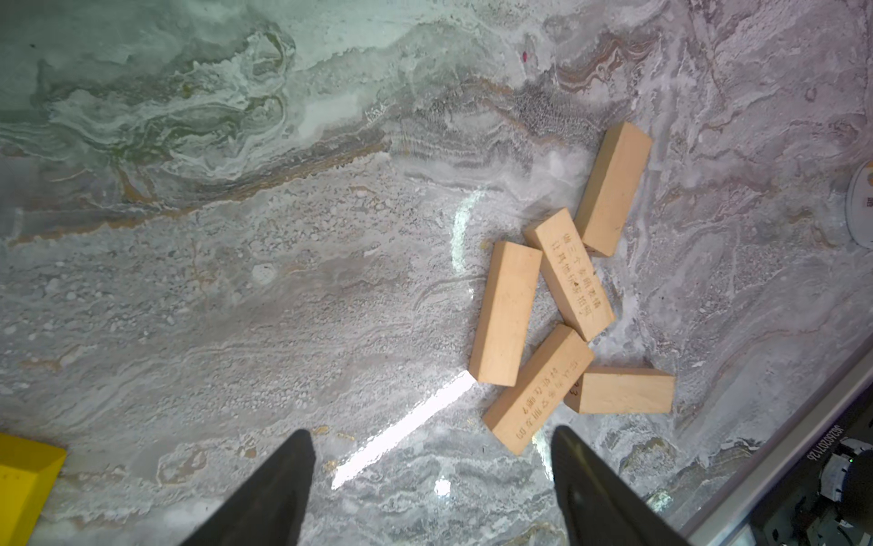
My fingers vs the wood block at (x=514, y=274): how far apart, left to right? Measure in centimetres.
Right 4.5 centimetres
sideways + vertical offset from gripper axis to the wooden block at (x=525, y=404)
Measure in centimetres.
Right 5.4 centimetres; down 5.9 centimetres
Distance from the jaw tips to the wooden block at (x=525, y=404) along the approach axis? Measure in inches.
Roughly 2.5 inches
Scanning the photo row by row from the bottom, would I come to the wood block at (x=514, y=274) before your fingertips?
No
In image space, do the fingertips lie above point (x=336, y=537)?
Yes
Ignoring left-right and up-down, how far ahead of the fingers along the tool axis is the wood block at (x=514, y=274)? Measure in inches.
Roughly 3.5 inches
